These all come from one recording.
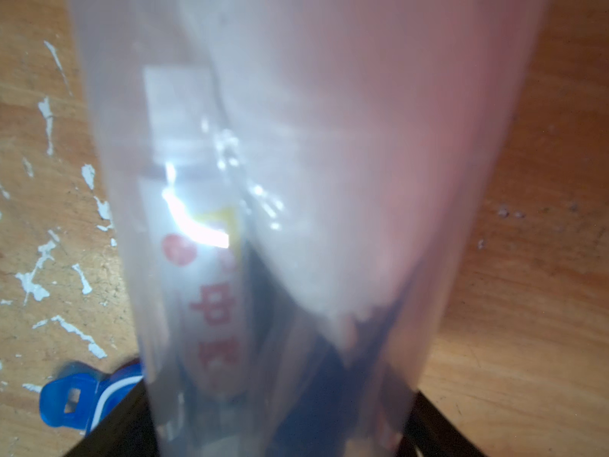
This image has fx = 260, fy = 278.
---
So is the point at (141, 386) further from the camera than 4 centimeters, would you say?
Yep
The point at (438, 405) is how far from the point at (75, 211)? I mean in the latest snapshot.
They're about 19.1 centimeters apart.
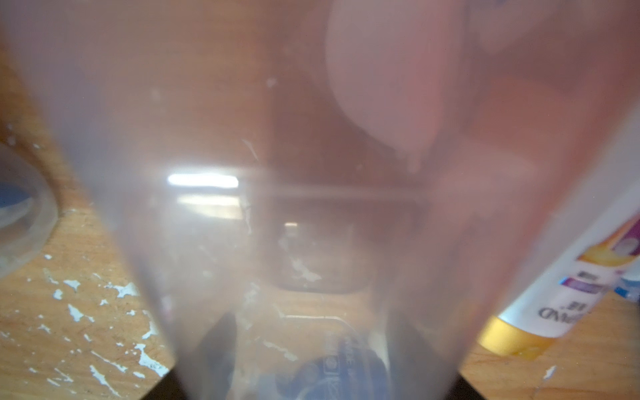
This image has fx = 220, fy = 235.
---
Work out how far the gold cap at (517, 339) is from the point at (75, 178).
Around 24.4 centimeters, point to point.
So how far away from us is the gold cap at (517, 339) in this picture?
I'd estimate 12.7 centimeters.
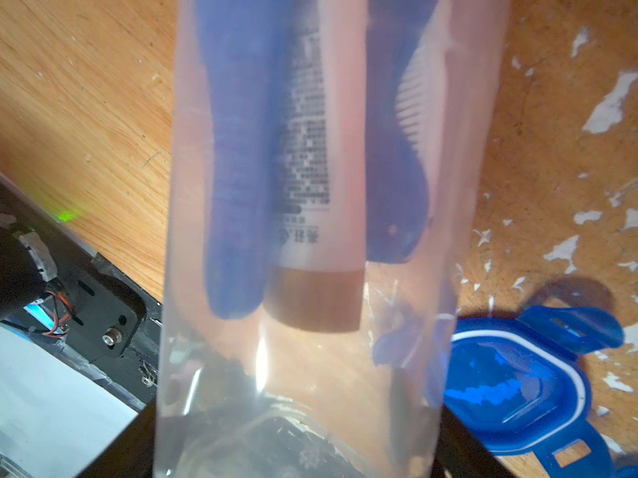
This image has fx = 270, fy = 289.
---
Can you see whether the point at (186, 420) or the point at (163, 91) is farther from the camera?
The point at (163, 91) is further.
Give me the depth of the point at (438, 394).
It's about 16.4 centimeters away.
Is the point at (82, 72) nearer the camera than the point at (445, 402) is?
Yep
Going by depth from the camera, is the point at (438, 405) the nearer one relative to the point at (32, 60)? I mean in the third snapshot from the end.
Nope
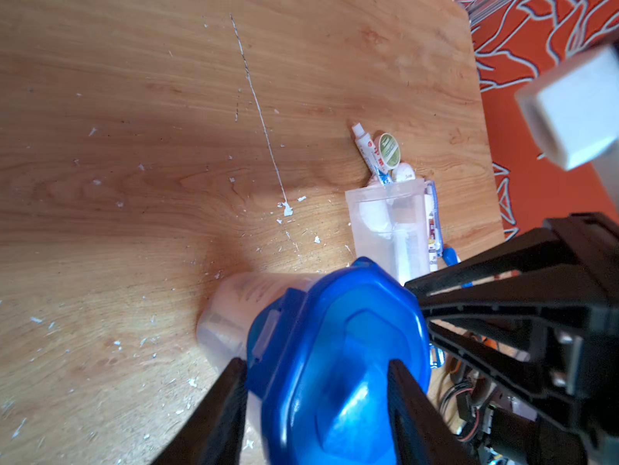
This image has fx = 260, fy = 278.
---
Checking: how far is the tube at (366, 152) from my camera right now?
The camera is 30.7 centimeters from the tube at (366, 152).
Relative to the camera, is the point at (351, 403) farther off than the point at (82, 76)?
Nope
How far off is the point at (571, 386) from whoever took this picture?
The point at (571, 386) sits about 10.7 centimeters away.
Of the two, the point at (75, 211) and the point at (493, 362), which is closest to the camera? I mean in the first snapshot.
Should be the point at (75, 211).
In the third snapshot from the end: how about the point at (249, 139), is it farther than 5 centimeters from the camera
Yep
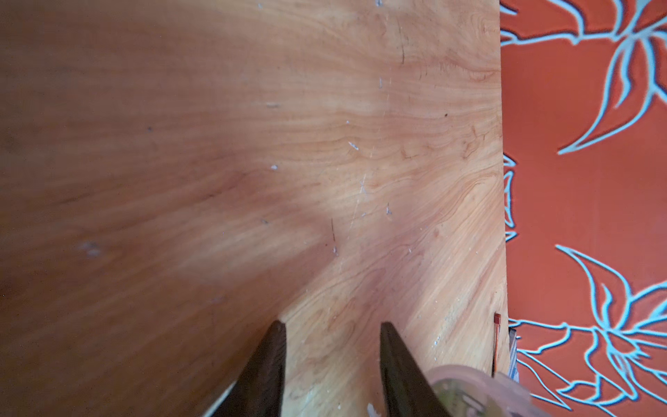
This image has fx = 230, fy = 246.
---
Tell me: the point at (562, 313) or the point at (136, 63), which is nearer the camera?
Going with the point at (136, 63).
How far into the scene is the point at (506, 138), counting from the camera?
Somewhere near 44.0 centimeters.
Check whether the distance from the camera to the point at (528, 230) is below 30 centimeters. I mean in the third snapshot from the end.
Yep
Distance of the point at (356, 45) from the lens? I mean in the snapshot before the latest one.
Its depth is about 33.2 centimeters.
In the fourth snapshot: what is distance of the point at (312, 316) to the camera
That's 9.3 centimeters.
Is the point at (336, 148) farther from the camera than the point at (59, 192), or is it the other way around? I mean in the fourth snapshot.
It would be the point at (336, 148).
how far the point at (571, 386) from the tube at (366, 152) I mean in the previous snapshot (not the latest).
About 25.4 centimeters, straight-line.
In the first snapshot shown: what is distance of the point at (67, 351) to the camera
Somewhere near 11.8 centimeters.
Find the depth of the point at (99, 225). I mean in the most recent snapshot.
That's 6.2 centimeters.
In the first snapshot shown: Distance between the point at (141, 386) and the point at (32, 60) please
Roughly 12.1 centimeters.
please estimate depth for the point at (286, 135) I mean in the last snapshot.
That's 10.0 centimeters.
